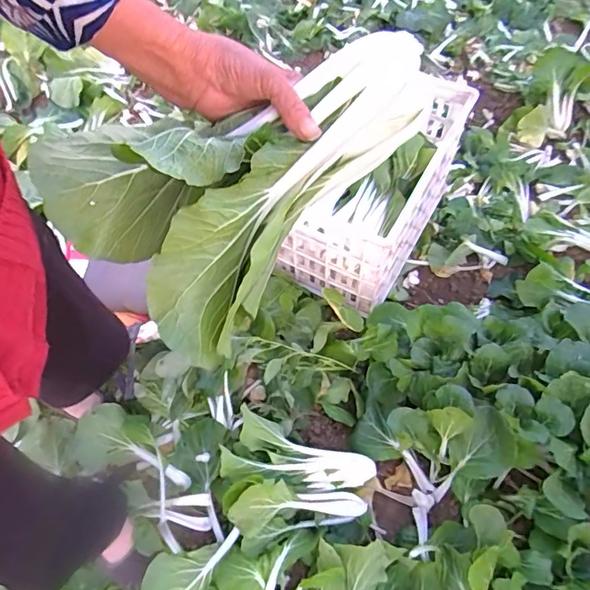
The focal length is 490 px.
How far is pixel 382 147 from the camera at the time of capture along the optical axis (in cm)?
42.3

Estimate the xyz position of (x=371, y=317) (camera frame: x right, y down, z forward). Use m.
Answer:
(0.181, 0.053, 1.158)

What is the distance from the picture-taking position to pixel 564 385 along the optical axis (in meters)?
0.872

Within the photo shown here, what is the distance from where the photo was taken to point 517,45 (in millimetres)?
1670

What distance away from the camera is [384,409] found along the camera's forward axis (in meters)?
0.996

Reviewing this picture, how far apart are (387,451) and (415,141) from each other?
2.059 feet

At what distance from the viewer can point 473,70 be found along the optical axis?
5.335 feet

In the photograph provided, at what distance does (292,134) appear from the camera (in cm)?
38.1

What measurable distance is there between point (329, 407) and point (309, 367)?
0.093 meters

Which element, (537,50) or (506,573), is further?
(537,50)

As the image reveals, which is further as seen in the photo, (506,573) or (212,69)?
(506,573)

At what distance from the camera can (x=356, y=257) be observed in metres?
1.012

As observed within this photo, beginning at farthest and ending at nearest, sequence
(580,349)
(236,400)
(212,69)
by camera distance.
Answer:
(236,400) → (580,349) → (212,69)

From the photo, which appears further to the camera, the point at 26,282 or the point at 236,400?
the point at 236,400

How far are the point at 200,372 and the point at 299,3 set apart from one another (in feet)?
4.695

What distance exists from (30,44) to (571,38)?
1.788 metres

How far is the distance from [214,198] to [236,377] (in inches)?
30.04

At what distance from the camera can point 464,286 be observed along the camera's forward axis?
1275 millimetres

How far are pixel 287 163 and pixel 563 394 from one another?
75.4 cm

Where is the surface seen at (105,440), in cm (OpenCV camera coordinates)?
(-38.3, 29.4, 98.9)

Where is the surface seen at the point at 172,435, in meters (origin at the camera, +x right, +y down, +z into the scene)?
(-0.252, 0.291, 1.012)

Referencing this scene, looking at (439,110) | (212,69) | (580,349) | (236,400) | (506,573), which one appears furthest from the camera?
(439,110)

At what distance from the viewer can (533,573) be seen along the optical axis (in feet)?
2.599
